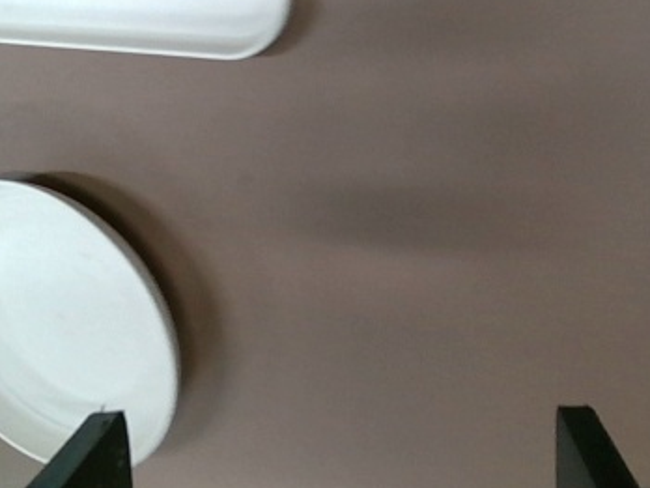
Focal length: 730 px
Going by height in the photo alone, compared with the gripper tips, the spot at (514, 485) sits lower.
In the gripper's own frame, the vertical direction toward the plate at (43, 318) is down.
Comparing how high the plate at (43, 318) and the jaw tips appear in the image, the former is higher.
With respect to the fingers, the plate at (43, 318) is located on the left.
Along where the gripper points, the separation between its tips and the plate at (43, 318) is 29 cm.
